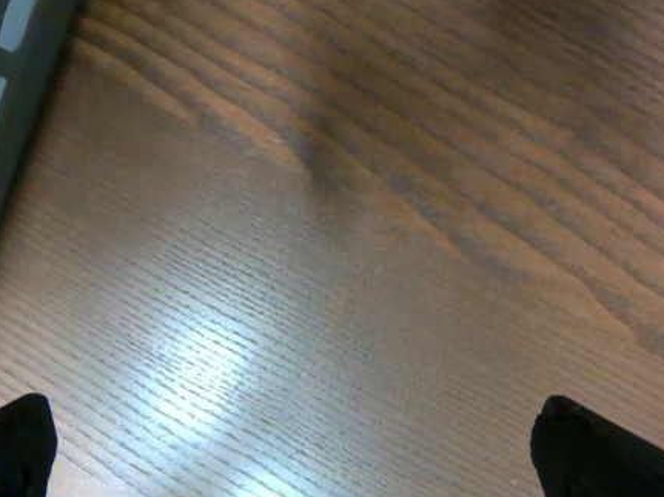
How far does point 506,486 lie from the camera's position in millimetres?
242

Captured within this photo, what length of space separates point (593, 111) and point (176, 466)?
255 mm

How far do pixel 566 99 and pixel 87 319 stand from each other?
242 millimetres

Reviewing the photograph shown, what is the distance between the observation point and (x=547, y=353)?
9.27 inches

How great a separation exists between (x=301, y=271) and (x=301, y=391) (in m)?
0.058

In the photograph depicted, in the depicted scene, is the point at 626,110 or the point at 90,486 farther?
the point at 90,486

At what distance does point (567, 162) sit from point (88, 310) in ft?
0.760

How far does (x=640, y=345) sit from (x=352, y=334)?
12.9cm

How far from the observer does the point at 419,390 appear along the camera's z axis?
0.780ft

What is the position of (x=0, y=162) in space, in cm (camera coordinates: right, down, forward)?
(-14.3, -3.7, 20.3)

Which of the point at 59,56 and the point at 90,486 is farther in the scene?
the point at 90,486

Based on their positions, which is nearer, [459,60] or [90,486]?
[459,60]

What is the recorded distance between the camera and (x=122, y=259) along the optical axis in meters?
0.232

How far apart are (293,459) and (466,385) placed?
9.0 cm

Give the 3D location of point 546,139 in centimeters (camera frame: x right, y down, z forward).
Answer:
(9.3, -4.8, 22.5)

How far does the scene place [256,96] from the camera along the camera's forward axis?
0.734 feet

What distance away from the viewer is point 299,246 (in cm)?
23.1

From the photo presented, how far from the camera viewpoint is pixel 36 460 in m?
0.086

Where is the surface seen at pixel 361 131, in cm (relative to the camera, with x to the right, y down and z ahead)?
(1.2, -5.2, 22.5)

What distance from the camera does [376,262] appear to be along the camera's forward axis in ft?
0.759

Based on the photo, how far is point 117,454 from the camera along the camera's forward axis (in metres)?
0.242
